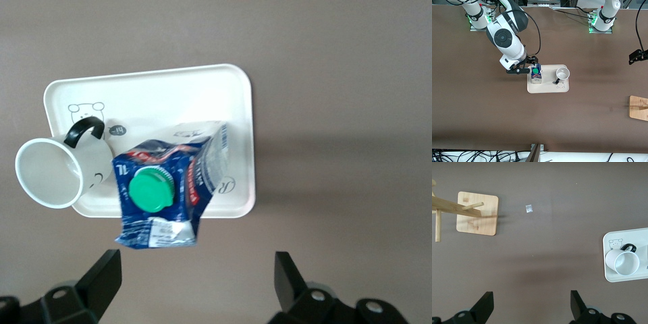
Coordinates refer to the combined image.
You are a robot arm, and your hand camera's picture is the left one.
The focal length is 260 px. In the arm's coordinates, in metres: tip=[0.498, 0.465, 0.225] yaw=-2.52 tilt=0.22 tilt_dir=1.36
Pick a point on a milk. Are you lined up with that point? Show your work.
Milk: at (165, 193)
Where the gripper would land: (233, 164)
Gap right in the image ≈ -0.030 m
Gap up in the image ≈ 0.032 m (as if seen from straight overhead; perspective puts the point's pixel below the landing spot)
Image right, in the arm's axes = (cos(yaw), sin(yaw)) = (cos(-2.52), sin(-2.52)) = (-0.813, -0.582)
Image up, in the arm's axes = (-sin(yaw), cos(yaw)) = (0.582, -0.813)
Move = gap right * image right + gap up * image up = -0.030 * (-0.813, -0.582) + 0.032 * (0.582, -0.813) = (0.043, -0.009) m
Target = tip + move = (0.498, 0.465) + (0.043, -0.009) = (0.541, 0.456) m
Length of the move = sqrt(0.043^2 + (-0.009)^2) = 0.044 m
Lined up (within 0.02 m)? 0.044 >= 0.02, so no
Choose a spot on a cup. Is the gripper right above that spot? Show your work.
Cup: at (57, 170)
Where the gripper would land: (233, 164)
Gap right in the image ≈ -0.258 m
Gap up in the image ≈ -0.007 m
Image right, in the arm's axes = (cos(yaw), sin(yaw)) = (cos(-2.52), sin(-2.52)) = (-0.813, -0.582)
Image up, in the arm's axes = (-sin(yaw), cos(yaw)) = (0.582, -0.813)
Move = gap right * image right + gap up * image up = -0.258 * (-0.813, -0.582) + (-0.007) * (0.582, -0.813) = (0.206, 0.156) m
Target = tip + move = (0.498, 0.465) + (0.206, 0.156) = (0.704, 0.621) m
Length of the move = sqrt(0.206^2 + 0.156^2) = 0.258 m
Lined up (within 0.02 m)? 0.258 >= 0.02, so no
